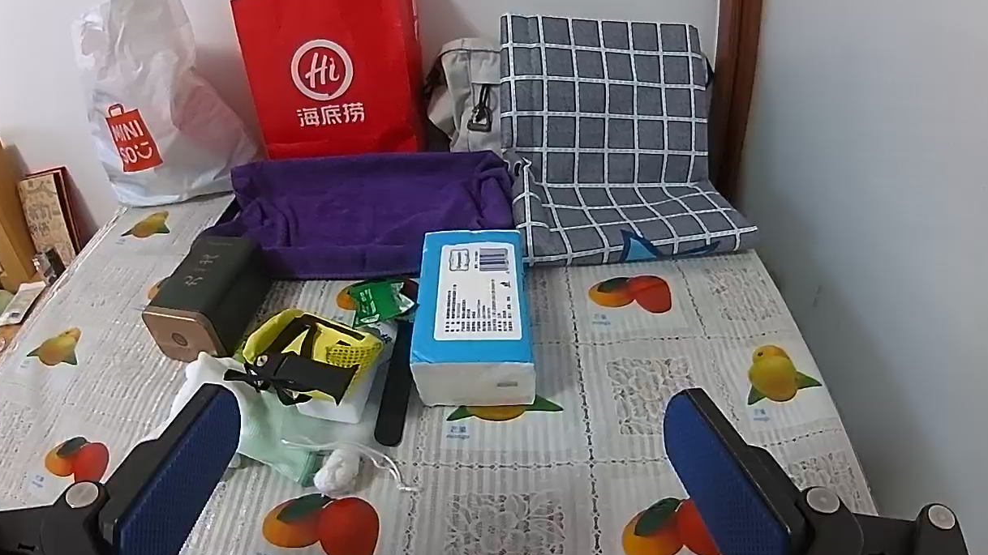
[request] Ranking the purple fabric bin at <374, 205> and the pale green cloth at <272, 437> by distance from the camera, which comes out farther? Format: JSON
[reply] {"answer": "purple fabric bin"}
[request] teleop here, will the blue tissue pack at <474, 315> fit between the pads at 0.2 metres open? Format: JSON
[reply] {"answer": true}
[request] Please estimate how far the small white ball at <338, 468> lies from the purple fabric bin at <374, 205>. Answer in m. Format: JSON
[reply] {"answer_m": 0.365}
